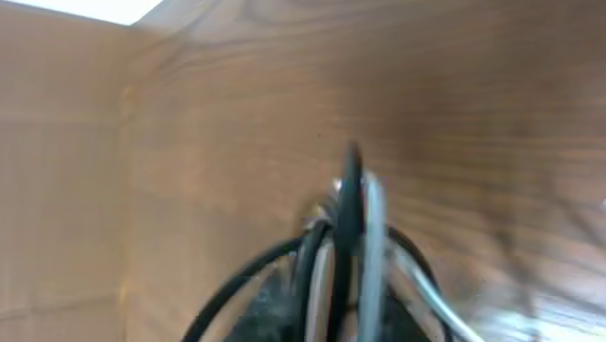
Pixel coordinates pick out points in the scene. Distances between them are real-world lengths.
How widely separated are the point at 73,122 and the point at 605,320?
921 millimetres

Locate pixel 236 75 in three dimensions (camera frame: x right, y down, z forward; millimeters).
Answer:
(-84, -122, 511)

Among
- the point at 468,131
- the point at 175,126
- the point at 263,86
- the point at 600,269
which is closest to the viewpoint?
the point at 600,269

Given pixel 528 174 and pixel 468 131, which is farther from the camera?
pixel 468 131

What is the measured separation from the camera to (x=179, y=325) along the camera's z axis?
665mm

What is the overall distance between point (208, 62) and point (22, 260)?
1.911 ft

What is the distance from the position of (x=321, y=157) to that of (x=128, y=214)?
0.67m

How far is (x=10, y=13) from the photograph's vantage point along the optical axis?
0.77 meters

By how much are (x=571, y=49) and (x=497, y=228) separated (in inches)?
4.38

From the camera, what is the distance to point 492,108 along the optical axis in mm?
250

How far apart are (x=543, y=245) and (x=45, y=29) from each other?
3.062ft

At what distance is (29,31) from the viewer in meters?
0.79

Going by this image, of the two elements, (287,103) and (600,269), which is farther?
(287,103)

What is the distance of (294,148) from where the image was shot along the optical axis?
41.5 centimetres

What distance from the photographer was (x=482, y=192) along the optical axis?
10.06 inches

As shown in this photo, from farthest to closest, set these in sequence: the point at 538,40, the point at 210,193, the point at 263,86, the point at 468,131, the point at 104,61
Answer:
the point at 104,61 → the point at 210,193 → the point at 263,86 → the point at 468,131 → the point at 538,40

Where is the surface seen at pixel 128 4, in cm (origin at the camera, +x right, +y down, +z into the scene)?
(-33.8, -32.3, 77.8)

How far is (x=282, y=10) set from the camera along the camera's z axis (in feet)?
1.41

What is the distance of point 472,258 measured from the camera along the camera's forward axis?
10.30 inches

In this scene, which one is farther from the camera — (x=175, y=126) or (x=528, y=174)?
(x=175, y=126)

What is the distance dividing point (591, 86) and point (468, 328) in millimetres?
166

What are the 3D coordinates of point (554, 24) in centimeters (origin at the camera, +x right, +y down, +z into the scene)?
(14.2, -8.3, 22.0)

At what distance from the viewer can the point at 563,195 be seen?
8.62 inches
